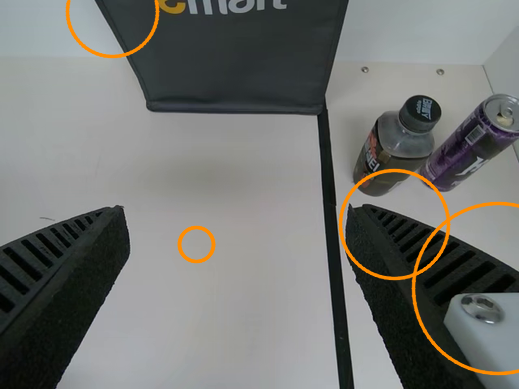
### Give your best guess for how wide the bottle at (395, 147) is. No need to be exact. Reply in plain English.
That'd be about 7 centimeters.

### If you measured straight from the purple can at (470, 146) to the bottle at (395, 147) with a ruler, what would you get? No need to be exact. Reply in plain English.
I get 10 centimeters.

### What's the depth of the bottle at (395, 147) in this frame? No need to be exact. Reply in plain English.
37 centimeters, roughly.

